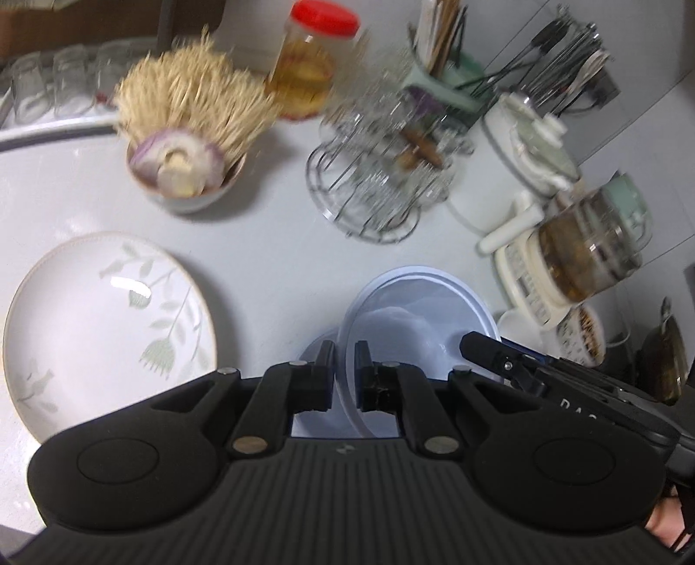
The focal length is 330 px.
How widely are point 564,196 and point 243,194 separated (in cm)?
72.8

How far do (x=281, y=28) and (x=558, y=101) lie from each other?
0.50 metres

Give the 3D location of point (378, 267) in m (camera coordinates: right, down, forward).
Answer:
(0.039, -0.006, 0.388)

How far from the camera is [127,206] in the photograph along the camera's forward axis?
27.8 cm

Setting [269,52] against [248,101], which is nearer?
[248,101]

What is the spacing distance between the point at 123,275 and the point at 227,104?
0.601 ft

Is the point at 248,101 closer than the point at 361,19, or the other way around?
the point at 248,101

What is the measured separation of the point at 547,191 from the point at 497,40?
307 mm

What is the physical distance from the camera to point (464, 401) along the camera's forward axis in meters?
0.08

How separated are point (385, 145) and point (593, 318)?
533 mm

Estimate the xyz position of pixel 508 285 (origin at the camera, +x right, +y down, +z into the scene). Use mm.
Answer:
(244, 20, 449)

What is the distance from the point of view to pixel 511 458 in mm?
51

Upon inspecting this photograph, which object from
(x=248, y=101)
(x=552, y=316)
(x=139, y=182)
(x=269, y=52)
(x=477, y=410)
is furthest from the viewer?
(x=552, y=316)

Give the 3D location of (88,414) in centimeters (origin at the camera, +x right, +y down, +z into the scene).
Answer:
(-21.1, 11.6, 18.3)

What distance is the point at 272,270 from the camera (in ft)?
1.07

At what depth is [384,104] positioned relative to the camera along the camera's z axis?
1.083ft

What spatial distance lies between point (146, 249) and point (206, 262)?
7.5 cm

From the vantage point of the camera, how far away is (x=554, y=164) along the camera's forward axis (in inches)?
14.27

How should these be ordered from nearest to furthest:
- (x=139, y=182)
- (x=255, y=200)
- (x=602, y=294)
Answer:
(x=139, y=182) < (x=255, y=200) < (x=602, y=294)

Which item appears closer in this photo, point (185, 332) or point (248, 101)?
point (185, 332)

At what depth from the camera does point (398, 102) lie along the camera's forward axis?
1.108ft

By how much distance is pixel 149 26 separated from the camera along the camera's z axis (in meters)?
0.25

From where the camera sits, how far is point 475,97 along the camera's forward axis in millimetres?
441
